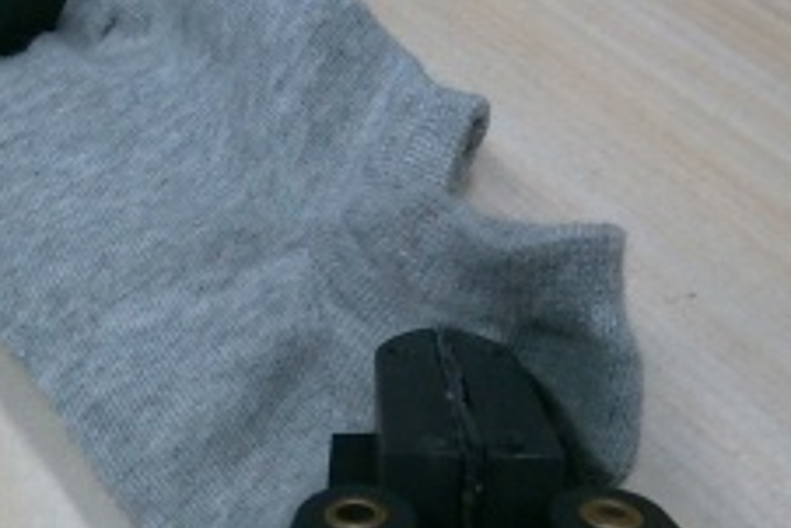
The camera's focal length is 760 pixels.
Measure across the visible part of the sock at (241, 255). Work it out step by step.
Real span ≈ 7.8 cm
Endpoints: (49, 397), (464, 93)
Span in the image = √((464 − 49)² + (397 − 93)²) = 514 px
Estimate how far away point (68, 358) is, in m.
0.116
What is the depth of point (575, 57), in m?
0.146
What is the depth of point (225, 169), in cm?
13.8
